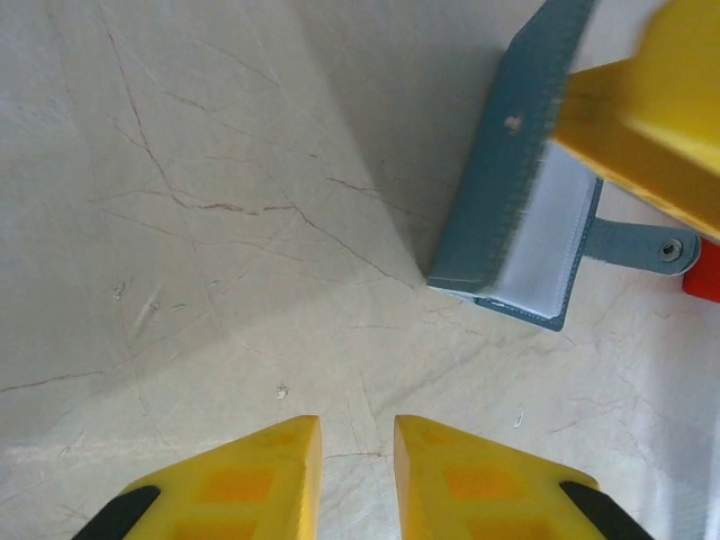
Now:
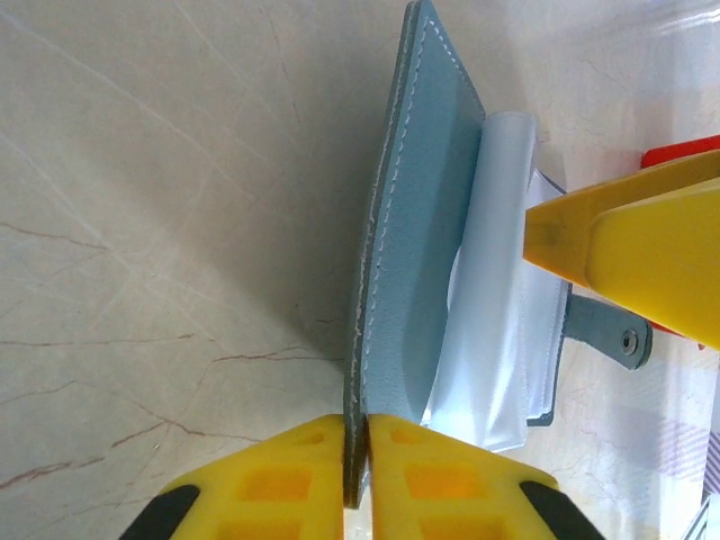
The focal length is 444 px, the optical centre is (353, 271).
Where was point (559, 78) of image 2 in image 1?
[621, 42]
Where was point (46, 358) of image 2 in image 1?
[239, 139]
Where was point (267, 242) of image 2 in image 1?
[368, 109]
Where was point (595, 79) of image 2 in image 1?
hidden
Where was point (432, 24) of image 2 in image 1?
out of view
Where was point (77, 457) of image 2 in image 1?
[244, 206]
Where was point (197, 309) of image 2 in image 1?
[321, 140]
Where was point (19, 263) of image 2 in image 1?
[235, 80]
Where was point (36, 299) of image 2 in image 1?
[239, 103]
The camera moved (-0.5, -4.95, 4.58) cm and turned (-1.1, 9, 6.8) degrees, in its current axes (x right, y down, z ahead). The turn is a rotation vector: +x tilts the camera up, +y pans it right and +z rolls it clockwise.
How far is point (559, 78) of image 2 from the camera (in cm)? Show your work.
Same point in image 1: (621, 42)
Lens distortion: small
Without the rotation = (621, 42) rotated by (1.1, -9, -6.8) degrees = (509, 24)
Disparity in y = 24 − 78 = -54 px
Pixels from centre = 24 − 271 = -247 px
Depth = (focal length × move down − pixels from centre × move ahead) ÷ disparity = (444 × (-4.95) − (-247) × 4.58) ÷ (-54) = (-2197.8 − (-1131.26)) ÷ (-54) = -1066.54 ÷ (-54) = 19.8 cm
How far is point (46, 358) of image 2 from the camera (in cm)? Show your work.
Same point in image 1: (239, 139)
Lens distortion: small
Without the rotation = (239, 139) rotated by (1.1, -9, -6.8) degrees = (143, 141)
Disparity in y = 141 − 358 = -217 px
Pixels from centre = 141 − 271 = -130 px
Depth = (focal length × move down − pixels from centre × move ahead) ÷ disparity = (444 × (-4.95) − (-130) × 4.58) ÷ (-217) = (-2197.8 − (-595.4)) ÷ (-217) = -1602.4 ÷ (-217) = 7.4 cm
